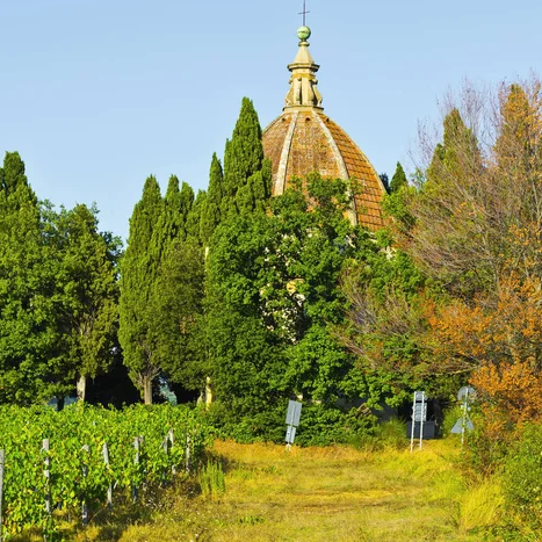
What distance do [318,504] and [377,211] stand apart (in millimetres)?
34477

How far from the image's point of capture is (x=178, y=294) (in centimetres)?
4060

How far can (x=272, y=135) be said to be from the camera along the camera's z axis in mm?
56704

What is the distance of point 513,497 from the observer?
48.3 ft

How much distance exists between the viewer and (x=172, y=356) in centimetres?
4074

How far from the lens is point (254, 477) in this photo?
81.7 feet

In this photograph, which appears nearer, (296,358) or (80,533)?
(80,533)

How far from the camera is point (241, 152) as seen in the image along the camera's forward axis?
3929 centimetres

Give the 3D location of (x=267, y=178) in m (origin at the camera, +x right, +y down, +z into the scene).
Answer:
(-0.14, -3.69, 39.17)

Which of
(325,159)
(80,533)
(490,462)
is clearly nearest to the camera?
(80,533)

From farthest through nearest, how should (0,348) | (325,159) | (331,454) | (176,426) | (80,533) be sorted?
(325,159) > (0,348) > (331,454) > (176,426) > (80,533)

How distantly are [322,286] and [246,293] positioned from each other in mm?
2575

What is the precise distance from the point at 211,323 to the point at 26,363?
11306 millimetres

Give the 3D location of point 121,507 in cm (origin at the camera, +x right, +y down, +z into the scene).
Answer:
(-283, 447, 1861)

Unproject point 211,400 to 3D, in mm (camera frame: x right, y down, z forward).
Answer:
(-2377, 5221, 39568)

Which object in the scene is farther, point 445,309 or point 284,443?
point 284,443

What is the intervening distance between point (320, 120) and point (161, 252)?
1583 cm

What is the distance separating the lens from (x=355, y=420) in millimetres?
33440

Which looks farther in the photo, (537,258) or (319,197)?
(319,197)

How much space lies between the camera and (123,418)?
26559mm

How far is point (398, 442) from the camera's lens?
32.5 meters

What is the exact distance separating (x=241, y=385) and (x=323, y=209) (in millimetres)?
6813

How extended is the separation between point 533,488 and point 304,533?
4606mm
